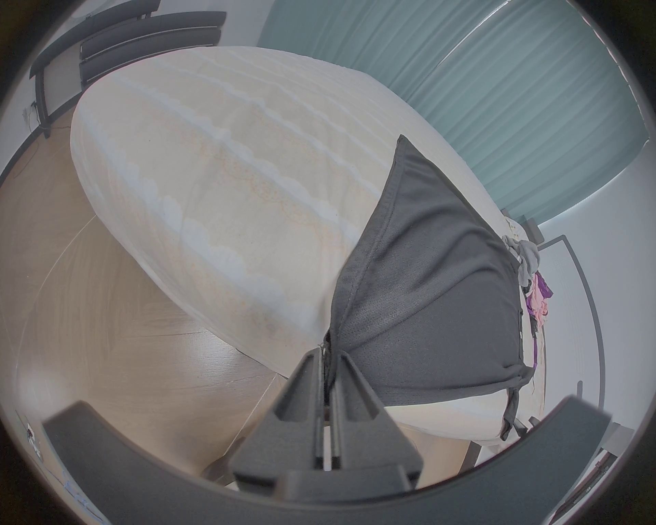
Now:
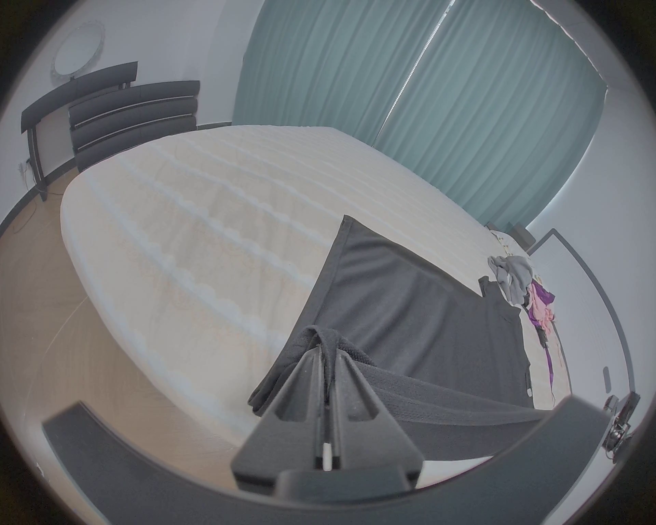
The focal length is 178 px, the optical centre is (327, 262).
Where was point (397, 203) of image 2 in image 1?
[434, 155]
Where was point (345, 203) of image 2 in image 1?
[392, 137]
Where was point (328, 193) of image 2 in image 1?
[377, 124]
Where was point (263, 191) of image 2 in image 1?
[317, 102]
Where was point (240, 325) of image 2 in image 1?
[308, 206]
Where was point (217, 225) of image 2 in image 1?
[275, 115]
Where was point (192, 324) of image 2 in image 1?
[250, 195]
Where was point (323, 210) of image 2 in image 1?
[375, 135]
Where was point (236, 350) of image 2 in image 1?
[305, 230]
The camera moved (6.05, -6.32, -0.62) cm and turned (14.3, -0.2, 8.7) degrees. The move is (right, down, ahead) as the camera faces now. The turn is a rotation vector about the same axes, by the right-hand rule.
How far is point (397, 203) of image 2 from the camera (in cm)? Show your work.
In image 1: (434, 155)
Lens distortion: too large to triangulate
Estimated depth: about 48.6 cm
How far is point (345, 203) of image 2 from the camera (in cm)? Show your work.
In image 1: (392, 137)
Lens distortion: too large to triangulate
Estimated depth: about 35.8 cm
